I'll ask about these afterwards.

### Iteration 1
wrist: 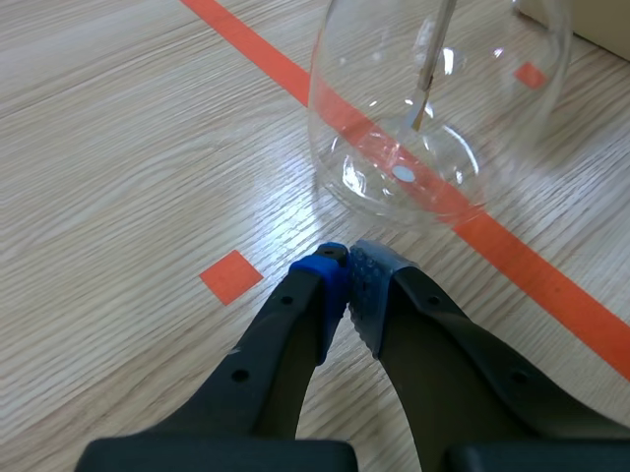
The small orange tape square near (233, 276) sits 17 centimetres from the camera.
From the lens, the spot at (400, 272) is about 10 centimetres away.
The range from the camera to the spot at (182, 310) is 16 centimetres.

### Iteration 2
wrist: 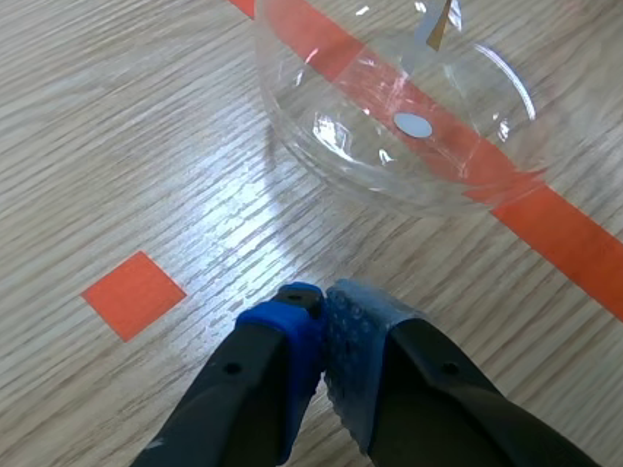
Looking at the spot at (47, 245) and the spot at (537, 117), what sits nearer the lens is the spot at (47, 245).
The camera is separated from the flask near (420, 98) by 19 centimetres.
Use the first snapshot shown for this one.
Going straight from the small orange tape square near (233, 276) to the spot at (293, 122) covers 10 centimetres.

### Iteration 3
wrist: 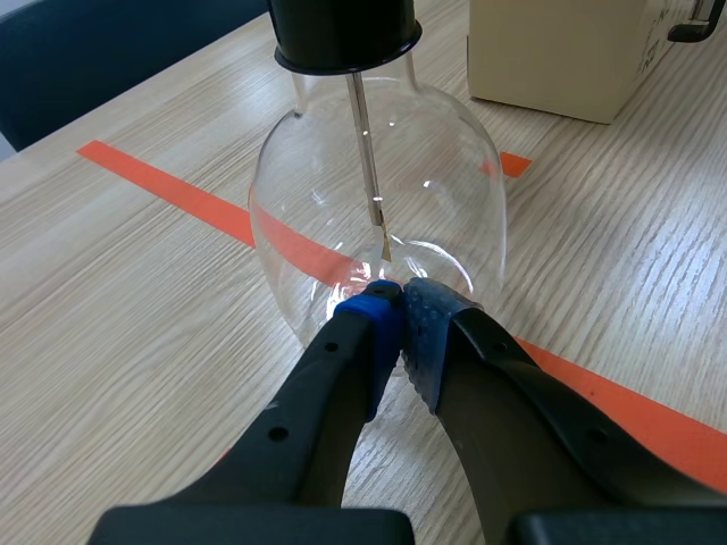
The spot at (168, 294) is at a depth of 24 centimetres.
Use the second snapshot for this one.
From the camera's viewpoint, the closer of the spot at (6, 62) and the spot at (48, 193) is the spot at (48, 193).
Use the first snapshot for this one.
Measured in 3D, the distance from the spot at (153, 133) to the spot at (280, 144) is 7 centimetres.

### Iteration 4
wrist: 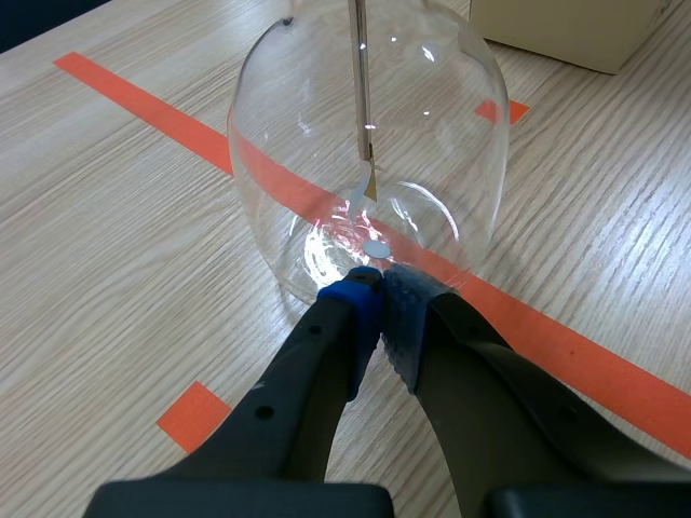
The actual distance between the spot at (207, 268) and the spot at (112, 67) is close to 23 centimetres.
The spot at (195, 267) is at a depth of 19 centimetres.
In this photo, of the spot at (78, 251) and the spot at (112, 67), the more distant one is the spot at (112, 67).
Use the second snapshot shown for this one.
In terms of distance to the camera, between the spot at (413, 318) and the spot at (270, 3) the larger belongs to the spot at (270, 3).

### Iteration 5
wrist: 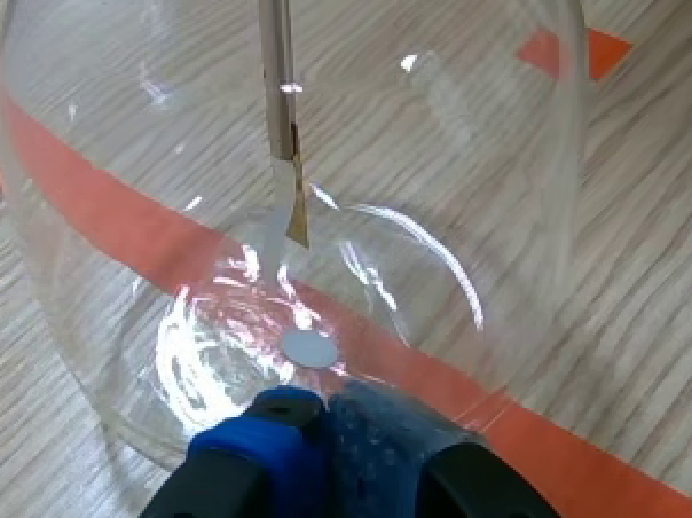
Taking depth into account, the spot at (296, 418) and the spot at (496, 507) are 3 centimetres apart.
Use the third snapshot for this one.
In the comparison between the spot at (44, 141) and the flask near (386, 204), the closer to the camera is the flask near (386, 204).
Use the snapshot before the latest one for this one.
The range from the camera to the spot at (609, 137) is 21 centimetres.
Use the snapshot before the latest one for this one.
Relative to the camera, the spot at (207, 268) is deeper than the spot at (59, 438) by 4 centimetres.
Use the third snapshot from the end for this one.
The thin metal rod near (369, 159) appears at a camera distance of 12 centimetres.
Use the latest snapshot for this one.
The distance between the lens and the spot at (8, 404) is 18 centimetres.
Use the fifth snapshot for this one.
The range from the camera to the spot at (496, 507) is 9 centimetres.
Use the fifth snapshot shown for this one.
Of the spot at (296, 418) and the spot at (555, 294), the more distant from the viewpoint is the spot at (555, 294).
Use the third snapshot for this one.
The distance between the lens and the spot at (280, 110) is 35 centimetres.
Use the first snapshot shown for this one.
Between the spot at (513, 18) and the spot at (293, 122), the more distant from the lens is the spot at (513, 18).
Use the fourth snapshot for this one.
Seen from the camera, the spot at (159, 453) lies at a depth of 15 centimetres.
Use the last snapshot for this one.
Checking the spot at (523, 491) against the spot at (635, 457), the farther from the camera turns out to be the spot at (635, 457).
